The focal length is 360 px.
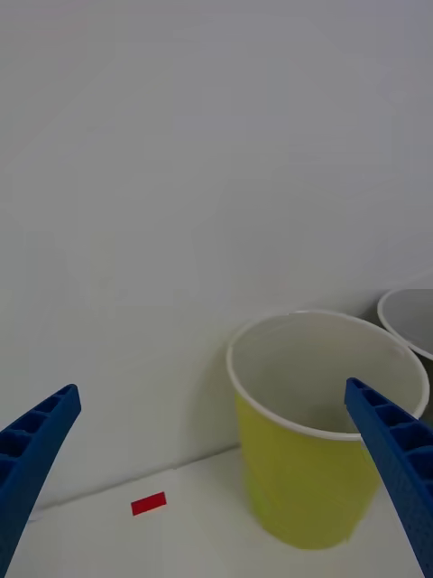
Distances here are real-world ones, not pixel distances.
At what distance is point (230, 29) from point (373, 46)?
6.22 inches

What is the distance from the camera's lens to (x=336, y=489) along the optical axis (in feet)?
1.14

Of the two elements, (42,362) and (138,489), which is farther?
(138,489)

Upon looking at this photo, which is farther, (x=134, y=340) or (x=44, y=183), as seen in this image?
(x=134, y=340)

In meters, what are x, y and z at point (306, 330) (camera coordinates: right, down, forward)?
(0.122, 0.054, 0.475)

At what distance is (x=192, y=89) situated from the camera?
316 millimetres

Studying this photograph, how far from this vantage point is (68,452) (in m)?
0.45

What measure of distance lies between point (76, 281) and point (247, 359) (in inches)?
8.74

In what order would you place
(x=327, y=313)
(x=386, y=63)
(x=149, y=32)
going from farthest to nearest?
(x=327, y=313), (x=386, y=63), (x=149, y=32)

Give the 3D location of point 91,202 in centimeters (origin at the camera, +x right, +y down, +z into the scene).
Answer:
(-11.5, -8.2, 32.8)

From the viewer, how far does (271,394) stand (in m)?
0.50

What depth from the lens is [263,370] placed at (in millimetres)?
476

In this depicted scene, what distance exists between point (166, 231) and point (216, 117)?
4.68 inches

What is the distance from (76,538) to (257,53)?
0.58 meters

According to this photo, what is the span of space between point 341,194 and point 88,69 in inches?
11.58

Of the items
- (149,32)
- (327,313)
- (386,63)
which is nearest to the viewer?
(149,32)

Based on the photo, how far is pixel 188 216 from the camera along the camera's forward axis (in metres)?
0.37

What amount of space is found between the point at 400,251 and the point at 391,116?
0.18m

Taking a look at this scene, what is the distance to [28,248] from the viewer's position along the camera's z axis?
1.069 ft

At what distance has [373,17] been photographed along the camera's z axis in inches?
13.52

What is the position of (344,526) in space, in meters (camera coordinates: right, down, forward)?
(0.147, 0.270, 0.402)

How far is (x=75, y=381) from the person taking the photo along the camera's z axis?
40.4cm

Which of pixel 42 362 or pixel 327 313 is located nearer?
pixel 42 362
